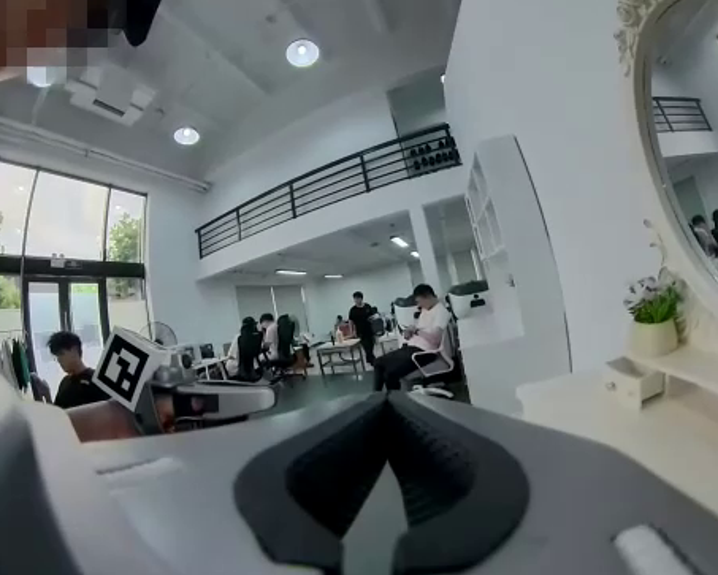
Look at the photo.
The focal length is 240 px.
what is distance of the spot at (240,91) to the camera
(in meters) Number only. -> 3.728
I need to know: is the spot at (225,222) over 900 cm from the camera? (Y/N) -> N
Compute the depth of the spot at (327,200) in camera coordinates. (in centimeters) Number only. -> 410.4
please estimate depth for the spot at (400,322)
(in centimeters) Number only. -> 274.3
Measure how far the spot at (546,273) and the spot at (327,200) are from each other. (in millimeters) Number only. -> 3740
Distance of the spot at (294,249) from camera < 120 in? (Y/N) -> N
